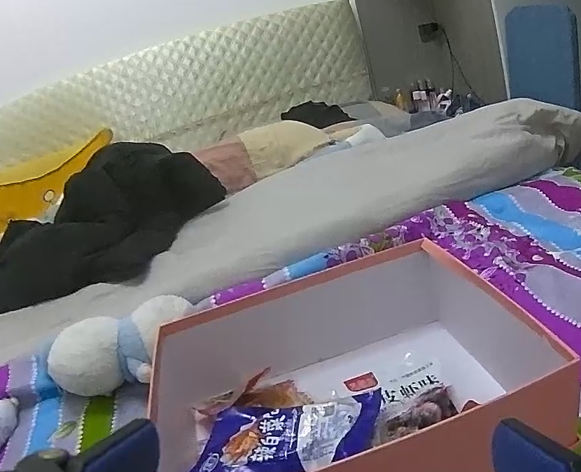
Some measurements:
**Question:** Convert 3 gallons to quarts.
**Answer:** 3 gallons is equal to 12 quarts.

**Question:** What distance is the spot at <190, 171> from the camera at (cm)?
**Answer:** 110.3 cm

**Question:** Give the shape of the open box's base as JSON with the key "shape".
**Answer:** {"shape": "rectangular"}

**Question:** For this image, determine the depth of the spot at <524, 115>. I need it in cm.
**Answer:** 105.7 cm

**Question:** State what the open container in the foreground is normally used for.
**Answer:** It is a box, normally used for holding and storing things.

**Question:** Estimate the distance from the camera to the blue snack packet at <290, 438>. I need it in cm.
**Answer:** 43.6 cm

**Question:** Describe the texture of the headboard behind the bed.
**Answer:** It has a quilted texture with a repeating diamond-like pattern.

